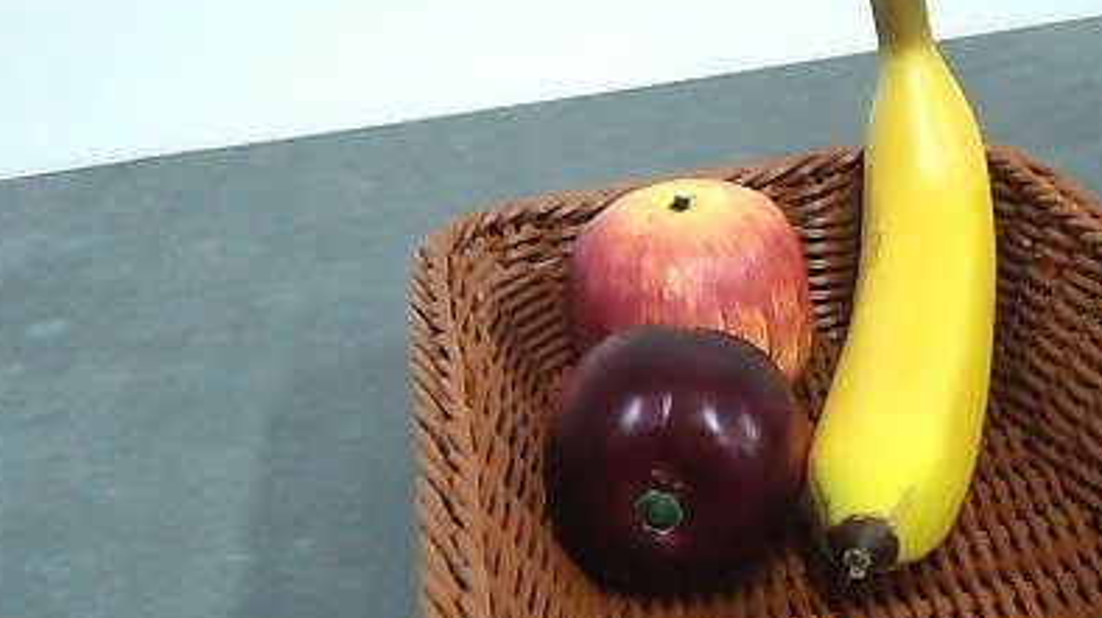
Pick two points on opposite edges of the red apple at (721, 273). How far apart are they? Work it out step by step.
True span ≈ 6.6 cm
Endpoints: (570, 256), (806, 284)
Span in pixels = sqrt((806 - 570)^2 + (284 - 256)^2) = 238 px
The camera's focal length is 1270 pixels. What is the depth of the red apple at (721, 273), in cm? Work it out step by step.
Distance from the camera = focal length * true span / span in pixels = 1270 * 6.6 / 238 = 35.2 cm
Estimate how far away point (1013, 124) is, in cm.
59.2
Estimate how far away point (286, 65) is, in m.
0.66
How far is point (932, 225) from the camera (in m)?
0.35
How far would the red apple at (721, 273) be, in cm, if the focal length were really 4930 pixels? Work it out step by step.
Distance from the camera = focal length * true span / span in pixels = 4930 * 6.6 / 238 = 136.7 cm
